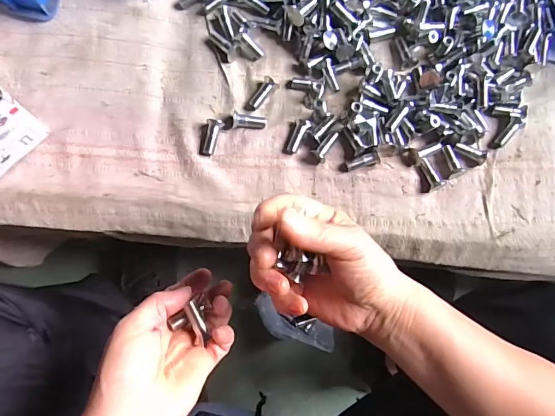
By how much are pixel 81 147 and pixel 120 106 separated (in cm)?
5.9

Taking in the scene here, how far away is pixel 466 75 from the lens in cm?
44.5

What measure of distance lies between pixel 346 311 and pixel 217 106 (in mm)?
266

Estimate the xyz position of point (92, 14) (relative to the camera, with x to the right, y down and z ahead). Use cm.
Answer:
(-19.8, -20.8, 45.2)

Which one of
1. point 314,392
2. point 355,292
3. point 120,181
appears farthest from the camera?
point 314,392

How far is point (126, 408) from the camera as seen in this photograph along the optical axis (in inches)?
10.33

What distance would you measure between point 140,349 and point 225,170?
0.205m

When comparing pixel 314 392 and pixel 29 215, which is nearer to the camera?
pixel 29 215

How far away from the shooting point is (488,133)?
0.444 metres

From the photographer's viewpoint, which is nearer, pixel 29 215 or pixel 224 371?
pixel 29 215

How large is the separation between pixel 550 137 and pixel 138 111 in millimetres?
458

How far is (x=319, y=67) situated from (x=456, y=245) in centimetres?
24.3

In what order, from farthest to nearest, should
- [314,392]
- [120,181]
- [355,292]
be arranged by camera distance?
1. [314,392]
2. [120,181]
3. [355,292]

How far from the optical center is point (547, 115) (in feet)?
1.489

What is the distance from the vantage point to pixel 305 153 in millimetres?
437

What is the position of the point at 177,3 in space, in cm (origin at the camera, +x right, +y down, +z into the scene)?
(-11.1, -22.8, 46.6)

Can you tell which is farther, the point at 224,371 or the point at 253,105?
the point at 224,371

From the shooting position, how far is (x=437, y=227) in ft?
1.402

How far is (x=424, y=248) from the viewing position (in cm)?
44.0

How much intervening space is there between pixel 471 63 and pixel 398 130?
0.116 metres

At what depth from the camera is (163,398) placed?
27.8 cm

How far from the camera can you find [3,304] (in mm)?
358

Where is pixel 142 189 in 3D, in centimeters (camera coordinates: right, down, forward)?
(-13.4, -1.9, 41.8)
